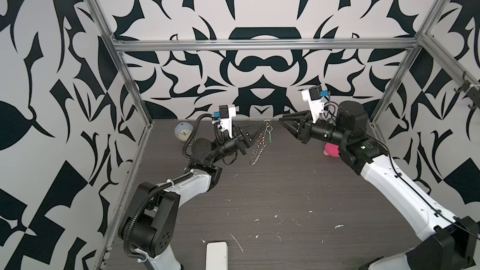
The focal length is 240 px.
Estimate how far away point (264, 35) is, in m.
0.959
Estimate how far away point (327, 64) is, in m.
1.055
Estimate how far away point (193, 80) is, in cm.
110.7
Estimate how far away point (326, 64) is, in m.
1.057
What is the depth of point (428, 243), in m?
0.420
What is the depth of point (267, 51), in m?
0.984
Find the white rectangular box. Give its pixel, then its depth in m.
(216, 252), 0.782 m
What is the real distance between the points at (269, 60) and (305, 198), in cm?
60.6
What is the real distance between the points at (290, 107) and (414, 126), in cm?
54.7
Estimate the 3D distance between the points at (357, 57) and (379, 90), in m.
0.245
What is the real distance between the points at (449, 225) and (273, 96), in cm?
87.7
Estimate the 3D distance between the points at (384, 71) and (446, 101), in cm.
31.6
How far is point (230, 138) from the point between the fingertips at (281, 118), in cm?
16.2
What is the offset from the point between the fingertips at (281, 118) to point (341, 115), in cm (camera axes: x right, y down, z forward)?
12.8, 0.8, -13.5
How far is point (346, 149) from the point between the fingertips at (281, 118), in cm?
21.3
